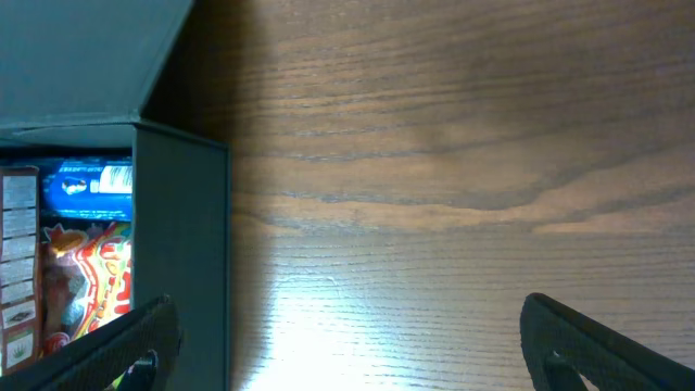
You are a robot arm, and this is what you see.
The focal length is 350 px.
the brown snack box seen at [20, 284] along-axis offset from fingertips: 9.8 centimeters
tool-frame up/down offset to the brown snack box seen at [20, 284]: Down: 6.8 centimeters
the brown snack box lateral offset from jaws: Left: 19.9 centimeters
